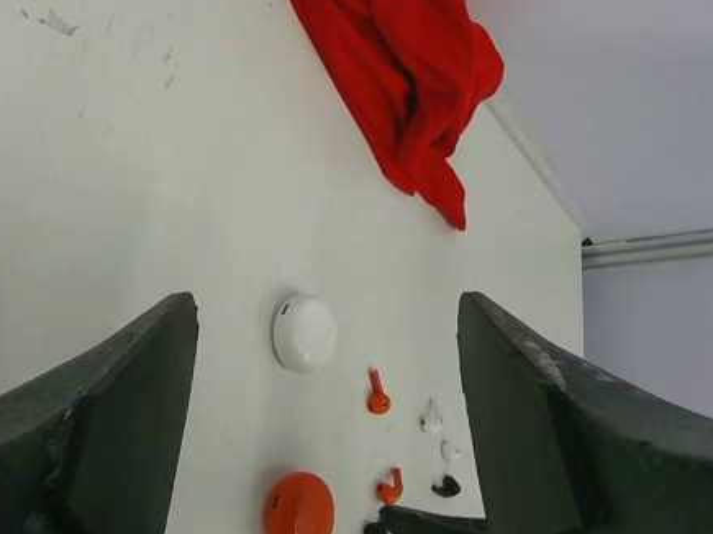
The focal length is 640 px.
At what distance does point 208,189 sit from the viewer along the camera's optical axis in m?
0.363

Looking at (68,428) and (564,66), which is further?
(564,66)

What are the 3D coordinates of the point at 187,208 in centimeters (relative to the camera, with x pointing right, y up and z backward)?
(-9.3, 3.2, -34.8)

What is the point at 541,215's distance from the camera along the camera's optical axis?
2.837 feet

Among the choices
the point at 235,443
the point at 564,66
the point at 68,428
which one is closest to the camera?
the point at 68,428

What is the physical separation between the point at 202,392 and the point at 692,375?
2.607ft

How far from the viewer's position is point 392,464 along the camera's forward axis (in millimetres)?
491

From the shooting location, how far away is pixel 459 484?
1.889 ft

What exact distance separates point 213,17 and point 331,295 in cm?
20.0

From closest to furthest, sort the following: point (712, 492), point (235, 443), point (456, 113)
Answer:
point (712, 492) → point (235, 443) → point (456, 113)

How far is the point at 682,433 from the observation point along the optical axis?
0.245 feet

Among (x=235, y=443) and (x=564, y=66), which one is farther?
(x=564, y=66)

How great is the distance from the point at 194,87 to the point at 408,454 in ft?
1.056

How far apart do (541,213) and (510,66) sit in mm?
249

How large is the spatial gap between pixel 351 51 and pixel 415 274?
196mm

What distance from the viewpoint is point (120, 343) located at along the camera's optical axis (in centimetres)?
10.9

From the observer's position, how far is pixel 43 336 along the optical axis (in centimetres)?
27.3

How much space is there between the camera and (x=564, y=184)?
2.929 ft

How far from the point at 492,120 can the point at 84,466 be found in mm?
727

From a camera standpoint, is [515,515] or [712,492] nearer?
[712,492]

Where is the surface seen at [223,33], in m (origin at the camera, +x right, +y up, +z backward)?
(-0.083, 0.145, -0.386)

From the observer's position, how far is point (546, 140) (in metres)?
0.800

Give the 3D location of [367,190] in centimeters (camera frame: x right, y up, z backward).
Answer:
(0.9, 6.1, -50.4)
